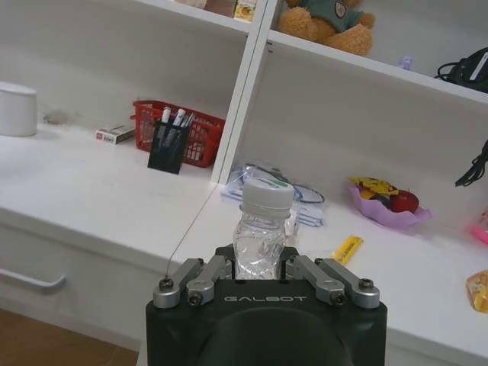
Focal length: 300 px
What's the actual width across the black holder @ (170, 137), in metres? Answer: 0.069 m.
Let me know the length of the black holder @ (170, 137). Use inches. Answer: 4.0 in.
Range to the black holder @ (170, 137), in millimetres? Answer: 654 mm.
